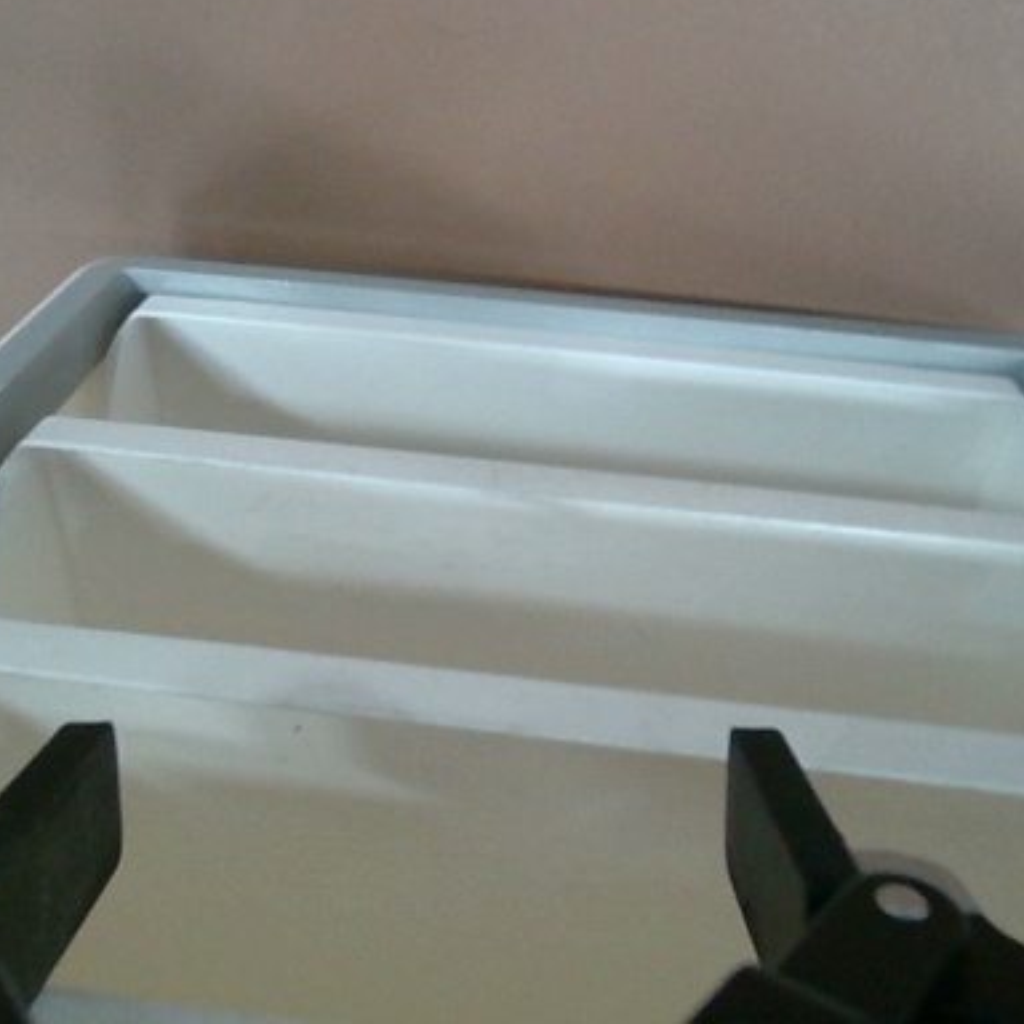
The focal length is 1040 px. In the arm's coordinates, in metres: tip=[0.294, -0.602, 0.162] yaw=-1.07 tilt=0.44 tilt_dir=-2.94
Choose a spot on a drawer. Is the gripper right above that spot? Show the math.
Drawer: pixel (430, 796)
Spot straight below the gripper: (431, 754)
Offset right in the picture ~ -0.001 m
Offset up in the picture ~ -0.010 m
Picture right, in the arm's axes = (cos(yaw), sin(yaw)) = (cos(-1.07), sin(-1.07)) = (0.480, -0.877)
Picture up, in the arm's axes = (-sin(yaw), cos(yaw)) = (0.877, 0.480)
Move = offset right * picture right + offset up * picture up = -0.001 * (0.480, -0.877) + (-0.010) * (0.877, 0.480) = (-0.009, -0.004) m
Target = tip + move = (0.294, -0.602) + (-0.009, -0.004) = (0.285, -0.606) m
Length of the move = sqrt((-0.009)**2 + (-0.004)**2) = 0.010 m
Lined up (within 0.02 m)? 0.010 < 0.02, so yes
